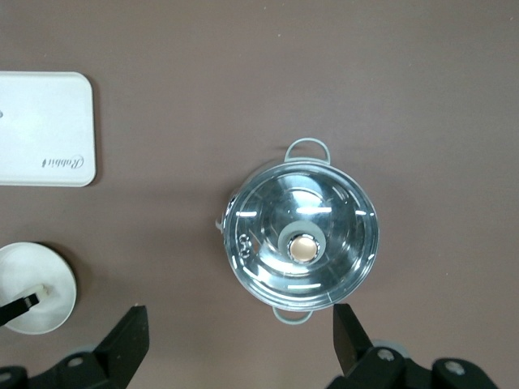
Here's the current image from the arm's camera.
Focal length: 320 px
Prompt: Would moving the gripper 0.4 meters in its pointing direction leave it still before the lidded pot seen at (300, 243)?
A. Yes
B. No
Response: B

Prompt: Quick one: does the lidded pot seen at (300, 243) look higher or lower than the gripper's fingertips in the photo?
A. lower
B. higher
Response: B

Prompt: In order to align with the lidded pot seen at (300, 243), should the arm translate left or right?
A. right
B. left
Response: A

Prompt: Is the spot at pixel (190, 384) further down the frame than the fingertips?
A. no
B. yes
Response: B

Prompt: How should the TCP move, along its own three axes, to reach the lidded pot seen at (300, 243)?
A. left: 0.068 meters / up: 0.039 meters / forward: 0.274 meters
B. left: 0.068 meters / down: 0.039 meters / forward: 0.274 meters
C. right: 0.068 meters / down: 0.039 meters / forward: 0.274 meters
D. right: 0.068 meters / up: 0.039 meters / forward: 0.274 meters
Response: C

